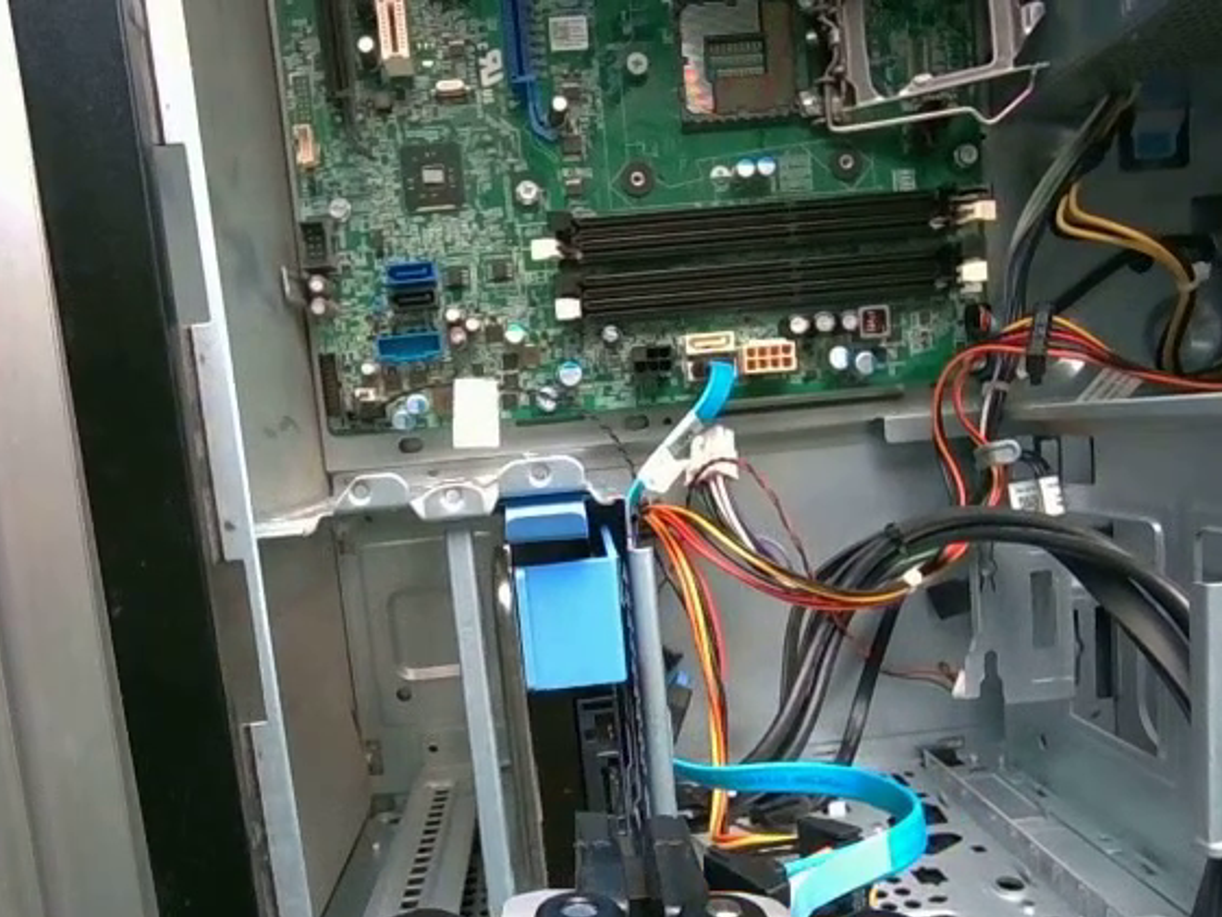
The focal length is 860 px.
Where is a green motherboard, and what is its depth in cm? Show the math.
Position in the image: (506, 162)
Endpoints: (300, 218), (978, 172)
Size in the image = √((978 − 300)² + (218 − 172)²) = 680 px
Actual size ≈ 24.7 cm
Distance = focal length × actual size ÷ size in the image = 860 × 24.7 ÷ 680 = 31.2 cm
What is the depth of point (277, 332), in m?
0.282
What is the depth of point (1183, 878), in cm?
24.8
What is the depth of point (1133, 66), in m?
0.278
